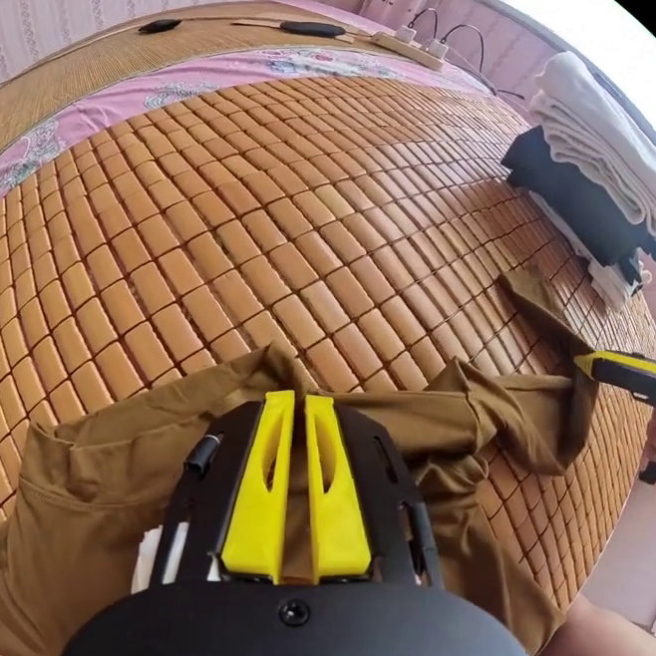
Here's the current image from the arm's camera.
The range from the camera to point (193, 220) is 22.3cm.
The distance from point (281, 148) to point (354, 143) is 9.5cm.
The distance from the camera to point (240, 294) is 20.8cm.
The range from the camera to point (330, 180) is 28.0cm.
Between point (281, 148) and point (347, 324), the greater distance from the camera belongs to point (281, 148).
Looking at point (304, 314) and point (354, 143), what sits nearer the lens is point (304, 314).
